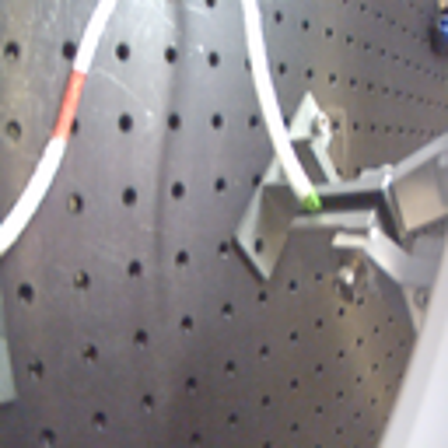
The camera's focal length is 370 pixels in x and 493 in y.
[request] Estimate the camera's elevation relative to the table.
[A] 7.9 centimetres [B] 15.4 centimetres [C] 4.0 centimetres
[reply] B
